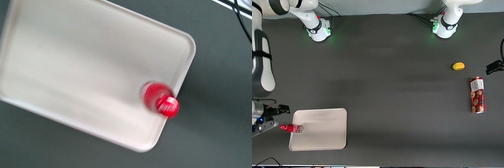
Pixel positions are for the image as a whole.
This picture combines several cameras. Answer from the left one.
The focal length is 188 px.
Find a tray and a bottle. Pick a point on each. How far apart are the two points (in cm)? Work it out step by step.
Tray: at (86, 66), depth: about 38.8 cm
Bottle: at (158, 97), depth: about 29.2 cm
Offset across the image: about 15.0 cm
Depth offset = 38.8 - 29.2 = 9.6 cm
Straight-line distance = sqrt(offset across the image^2 + depth offset^2) = sqrt(15.0^2 + 9.6^2) = 17.8 cm
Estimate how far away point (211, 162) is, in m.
0.42
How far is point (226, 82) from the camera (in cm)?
39.2
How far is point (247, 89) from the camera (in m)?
0.39
